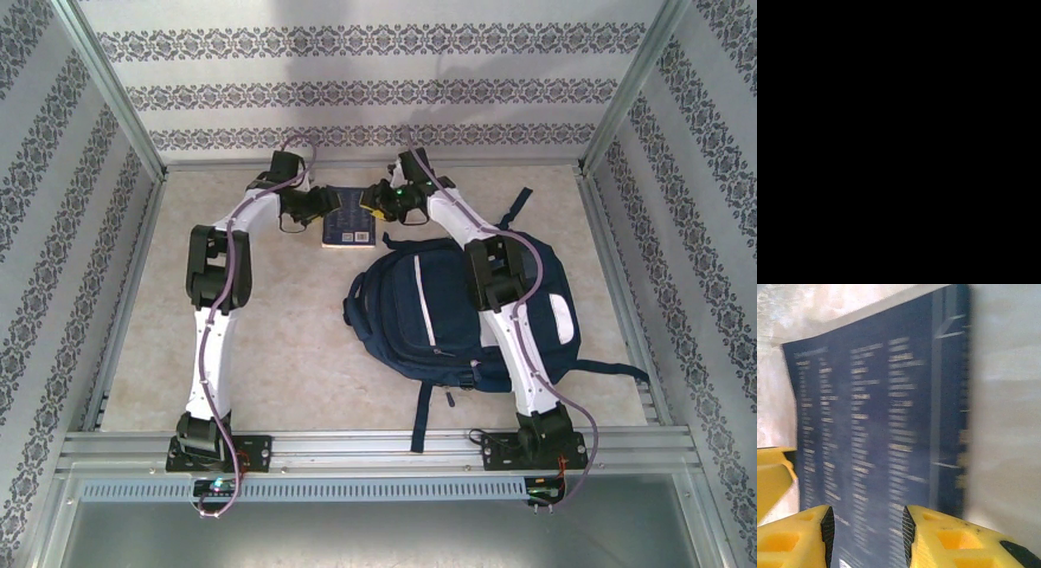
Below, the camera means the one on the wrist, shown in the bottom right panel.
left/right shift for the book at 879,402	Right 0.6 cm.
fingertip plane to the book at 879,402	4.9 cm.
